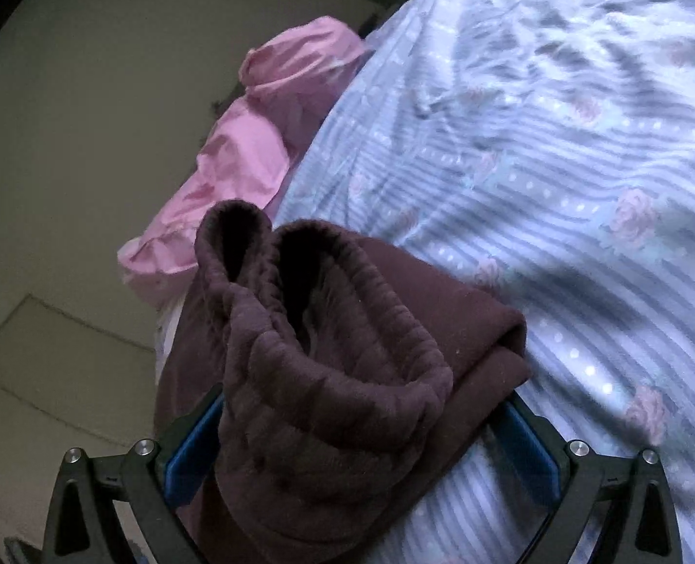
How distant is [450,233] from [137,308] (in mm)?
2311

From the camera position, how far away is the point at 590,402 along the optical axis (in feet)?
0.20

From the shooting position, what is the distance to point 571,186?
0.279ft

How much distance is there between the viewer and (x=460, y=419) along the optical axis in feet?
0.27

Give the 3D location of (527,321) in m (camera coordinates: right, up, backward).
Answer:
(0.064, -0.014, -0.093)

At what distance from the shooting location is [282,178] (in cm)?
47.6

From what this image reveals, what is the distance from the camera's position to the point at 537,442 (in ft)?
0.20

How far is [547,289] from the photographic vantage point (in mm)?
88

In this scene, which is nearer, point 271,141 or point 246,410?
point 246,410

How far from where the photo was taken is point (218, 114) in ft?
4.77

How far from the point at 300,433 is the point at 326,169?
292 mm

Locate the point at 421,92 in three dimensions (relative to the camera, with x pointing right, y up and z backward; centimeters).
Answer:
(6.0, 16.0, -20.9)

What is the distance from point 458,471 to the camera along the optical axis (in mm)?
93

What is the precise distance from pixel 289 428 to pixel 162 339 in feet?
2.50

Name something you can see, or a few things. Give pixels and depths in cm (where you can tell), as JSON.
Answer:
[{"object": "blue striped bedsheet", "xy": [576, 202], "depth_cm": 8.2}, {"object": "pants", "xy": [338, 360]}]

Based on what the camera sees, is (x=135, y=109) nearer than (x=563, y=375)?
No

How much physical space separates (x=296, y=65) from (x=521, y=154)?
20.17 inches

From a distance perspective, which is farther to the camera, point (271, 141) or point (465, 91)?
point (271, 141)
